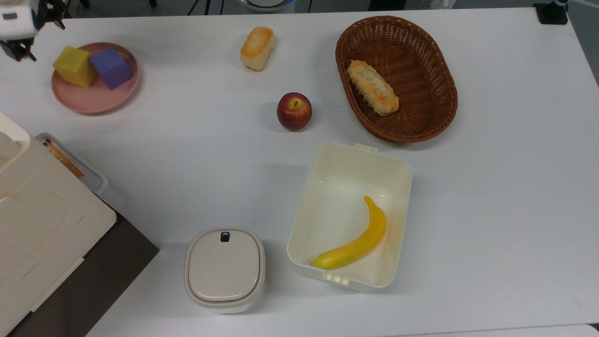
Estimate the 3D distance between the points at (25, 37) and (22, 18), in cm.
3.0
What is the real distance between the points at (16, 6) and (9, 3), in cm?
1.0
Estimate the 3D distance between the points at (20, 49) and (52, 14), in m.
0.096
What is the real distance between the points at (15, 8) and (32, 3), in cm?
2.9
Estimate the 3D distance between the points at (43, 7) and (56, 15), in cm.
7.9
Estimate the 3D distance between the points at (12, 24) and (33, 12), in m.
0.042
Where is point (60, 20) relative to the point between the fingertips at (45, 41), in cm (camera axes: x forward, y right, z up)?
-1.7, 4.1, 3.9
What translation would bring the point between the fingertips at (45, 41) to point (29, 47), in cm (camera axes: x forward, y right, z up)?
-5.8, 0.3, -3.1
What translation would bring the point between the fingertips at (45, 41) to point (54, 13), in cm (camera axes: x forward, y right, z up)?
-3.3, 3.7, 4.8
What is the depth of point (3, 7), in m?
0.694
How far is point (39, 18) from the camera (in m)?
0.776
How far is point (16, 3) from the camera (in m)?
0.697
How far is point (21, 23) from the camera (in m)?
0.705
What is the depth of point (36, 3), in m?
0.728
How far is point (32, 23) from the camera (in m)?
0.711
